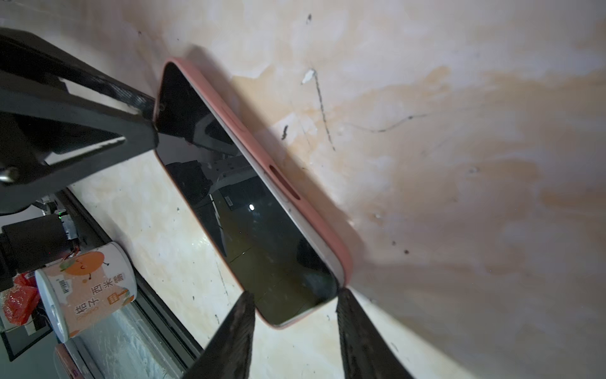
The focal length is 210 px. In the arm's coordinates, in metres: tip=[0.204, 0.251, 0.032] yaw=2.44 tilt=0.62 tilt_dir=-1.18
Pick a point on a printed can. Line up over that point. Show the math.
Printed can: pixel (88, 288)
Where the gripper would land: (304, 285)
Error right in the image ~ -0.233 m
Error up in the image ~ -0.076 m
Image right, in the arm's axes = (cos(yaw), sin(yaw)) = (cos(2.44), sin(2.44)) = (-0.764, 0.645)
Image up, in the arm's axes = (-sin(yaw), cos(yaw)) = (-0.645, -0.764)
Move = error right * image right + error up * image up = -0.233 * (-0.764, 0.645) + (-0.076) * (-0.645, -0.764) = (0.227, -0.092) m
Target = tip + move = (0.204, 0.251) + (0.227, -0.092) = (0.431, 0.159) m
Length of the move = sqrt(0.227**2 + (-0.092)**2) = 0.245 m
Lined up already (within 0.02 m)? 0.245 >= 0.02, so no
